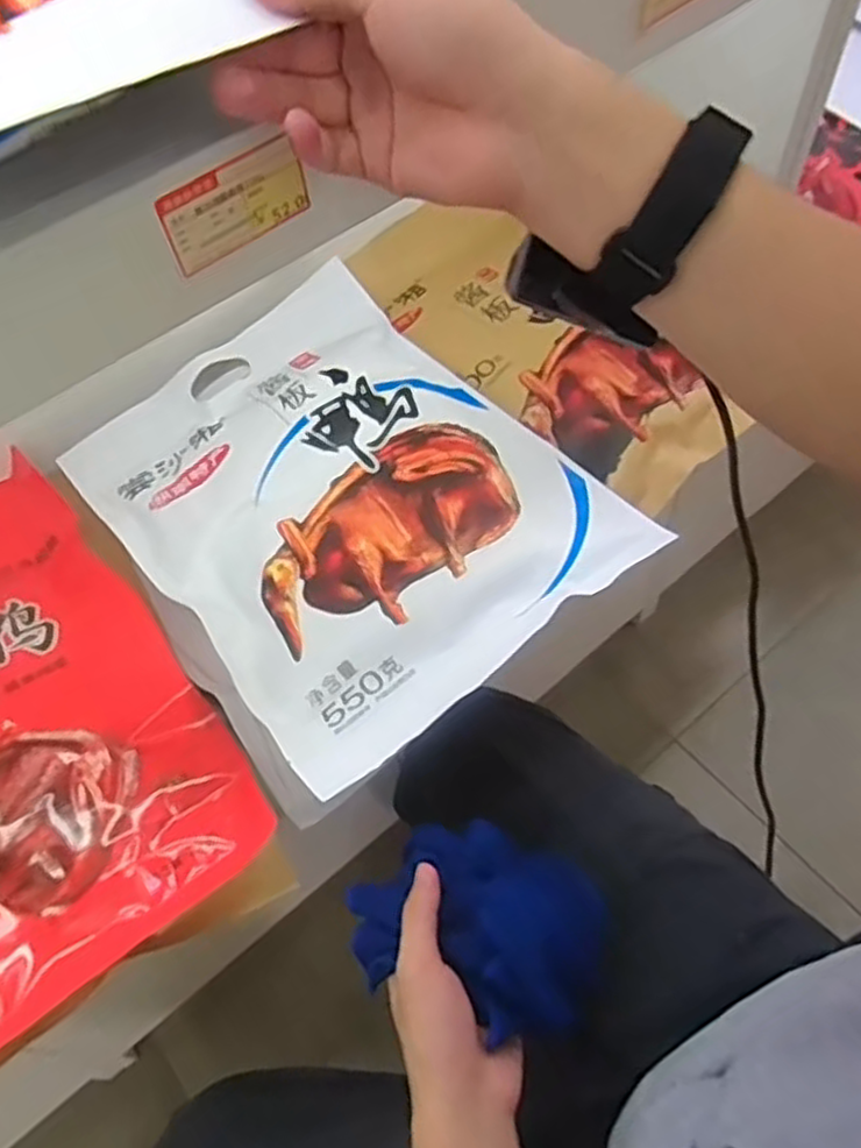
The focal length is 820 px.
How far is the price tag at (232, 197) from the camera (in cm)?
35.7
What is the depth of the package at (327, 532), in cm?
65.7
